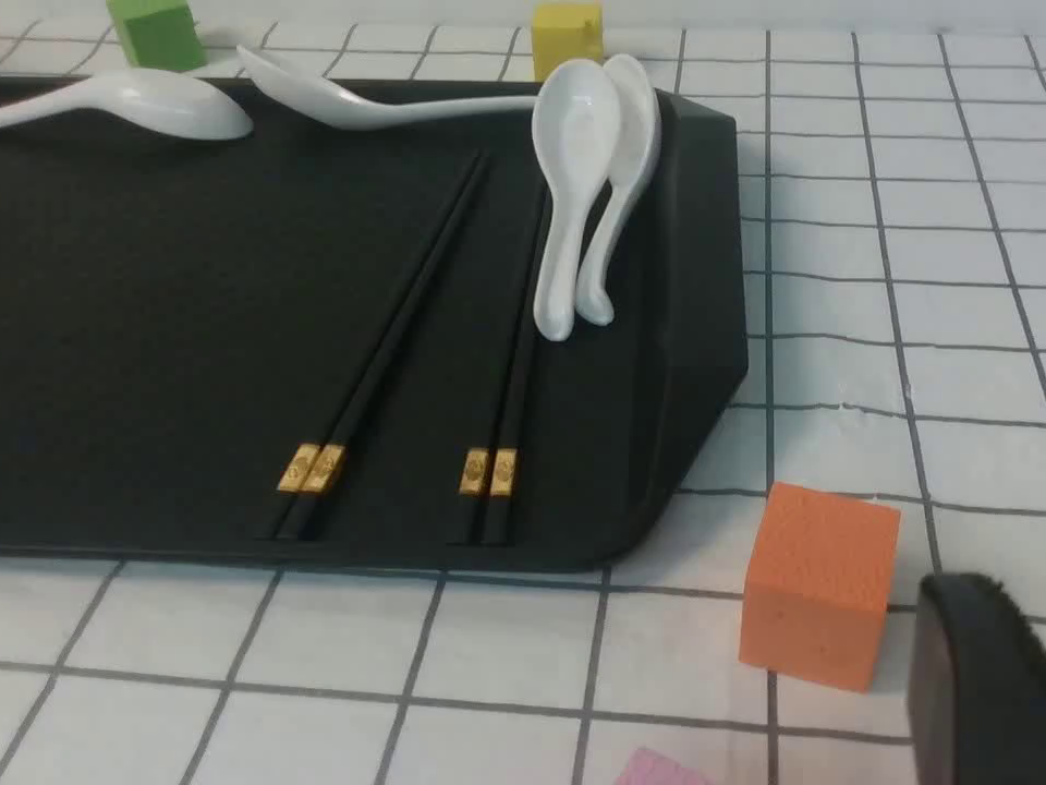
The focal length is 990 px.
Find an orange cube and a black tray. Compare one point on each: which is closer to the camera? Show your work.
Orange cube: pixel (819, 582), depth ≈ 24.3 cm
Black tray: pixel (131, 327), depth ≈ 37.9 cm
Depths: 24.3 < 37.9
Closer to the camera: orange cube
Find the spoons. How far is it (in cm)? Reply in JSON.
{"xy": [568, 186], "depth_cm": 42.0}
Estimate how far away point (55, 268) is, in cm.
41.0
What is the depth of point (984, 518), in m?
0.30
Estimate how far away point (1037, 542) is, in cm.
29.6
